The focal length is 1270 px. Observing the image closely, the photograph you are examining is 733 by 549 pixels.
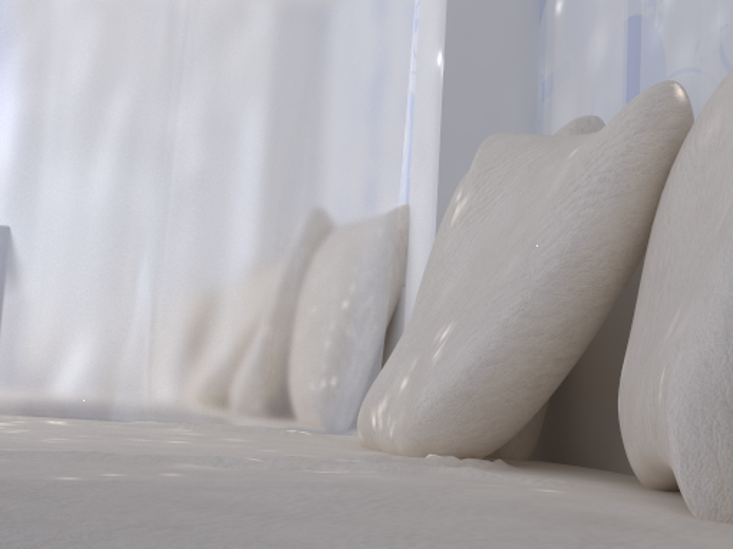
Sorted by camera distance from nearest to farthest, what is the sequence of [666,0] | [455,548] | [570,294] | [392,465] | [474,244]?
[455,548] < [392,465] < [570,294] < [474,244] < [666,0]

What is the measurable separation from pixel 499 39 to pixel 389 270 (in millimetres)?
519

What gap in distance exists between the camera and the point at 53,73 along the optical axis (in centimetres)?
241

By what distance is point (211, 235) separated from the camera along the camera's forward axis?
246 cm

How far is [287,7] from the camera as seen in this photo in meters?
2.52

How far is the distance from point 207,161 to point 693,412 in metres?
1.67

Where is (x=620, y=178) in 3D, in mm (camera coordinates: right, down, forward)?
(280, -106, 1400)

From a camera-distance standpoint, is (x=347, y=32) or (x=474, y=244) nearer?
(x=474, y=244)

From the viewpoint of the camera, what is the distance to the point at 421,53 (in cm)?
269

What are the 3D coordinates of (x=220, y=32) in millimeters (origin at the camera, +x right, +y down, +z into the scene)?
(-288, -477, 2477)

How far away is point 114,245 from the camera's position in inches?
93.9

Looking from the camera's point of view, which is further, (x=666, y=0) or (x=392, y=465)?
(x=666, y=0)

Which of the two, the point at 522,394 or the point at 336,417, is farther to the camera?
the point at 336,417

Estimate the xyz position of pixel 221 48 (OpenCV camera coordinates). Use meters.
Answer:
(-0.29, -0.45, 2.48)

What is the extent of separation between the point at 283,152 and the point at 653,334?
1.42 m

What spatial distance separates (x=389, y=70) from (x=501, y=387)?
1289mm

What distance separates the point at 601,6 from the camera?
2.28 meters

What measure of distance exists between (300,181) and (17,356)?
0.63 meters

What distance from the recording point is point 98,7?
242 cm

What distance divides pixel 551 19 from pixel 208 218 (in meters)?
0.79

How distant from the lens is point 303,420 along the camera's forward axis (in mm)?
2506

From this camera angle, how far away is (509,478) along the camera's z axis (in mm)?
1140

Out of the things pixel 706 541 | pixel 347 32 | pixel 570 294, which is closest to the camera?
pixel 706 541
